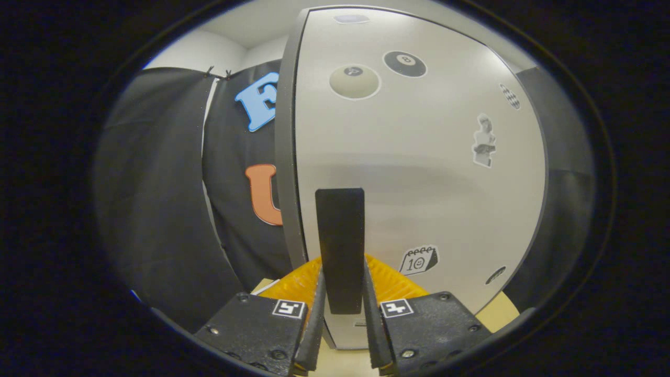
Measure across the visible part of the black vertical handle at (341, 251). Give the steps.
Actual size ≈ 3.1 cm
Edge pixels: (321, 251), (364, 251)
Apparent size = 364 - 321 = 43 px
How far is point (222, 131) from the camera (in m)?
0.686
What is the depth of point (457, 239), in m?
0.141
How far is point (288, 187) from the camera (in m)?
0.141
